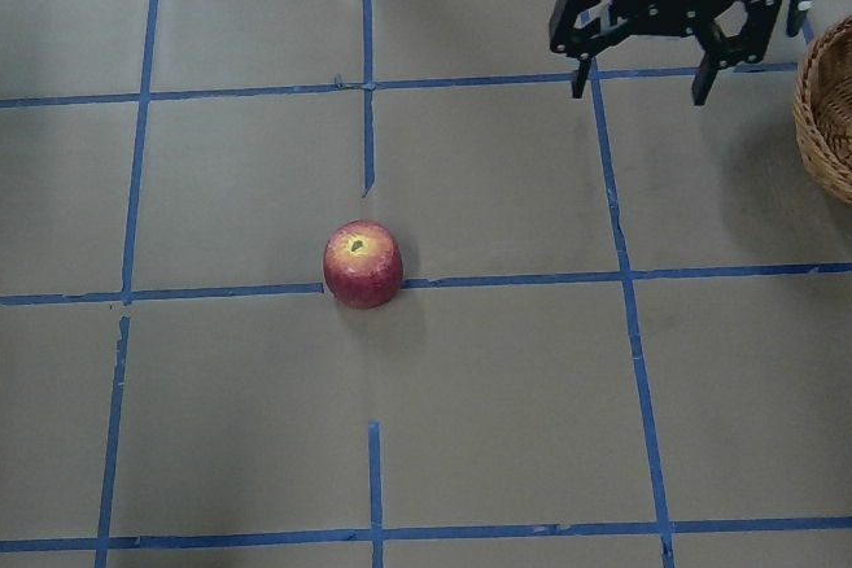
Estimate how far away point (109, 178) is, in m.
0.950
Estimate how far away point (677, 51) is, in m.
0.984
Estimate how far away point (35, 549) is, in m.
0.798
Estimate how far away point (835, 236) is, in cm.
87.4
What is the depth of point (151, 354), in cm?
86.8
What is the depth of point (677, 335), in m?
0.845
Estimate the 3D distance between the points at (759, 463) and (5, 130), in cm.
82.7
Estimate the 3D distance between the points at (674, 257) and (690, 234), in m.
0.035
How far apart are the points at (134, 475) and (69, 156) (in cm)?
36.0
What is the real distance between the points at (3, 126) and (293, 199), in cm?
33.6
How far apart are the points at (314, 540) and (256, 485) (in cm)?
7.1
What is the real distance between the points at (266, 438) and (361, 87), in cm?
40.1
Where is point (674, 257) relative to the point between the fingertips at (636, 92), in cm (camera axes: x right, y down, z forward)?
9.4, 11.8, 17.9
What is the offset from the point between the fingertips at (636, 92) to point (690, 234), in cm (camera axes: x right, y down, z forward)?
11.4, 9.5, 19.4
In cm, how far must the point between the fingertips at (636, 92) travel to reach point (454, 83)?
31.3
